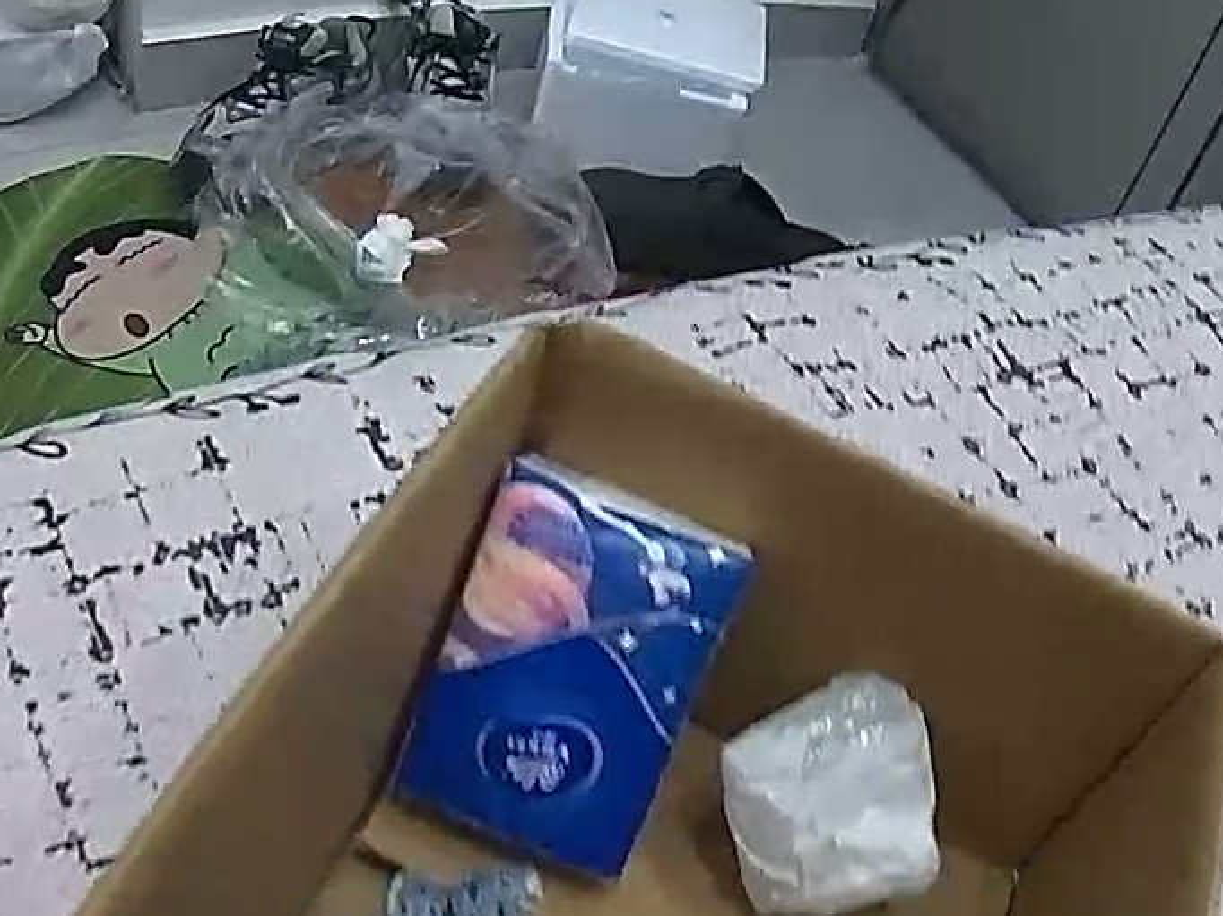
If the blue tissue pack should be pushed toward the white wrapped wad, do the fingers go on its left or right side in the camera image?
left
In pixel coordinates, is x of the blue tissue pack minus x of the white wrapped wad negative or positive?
negative
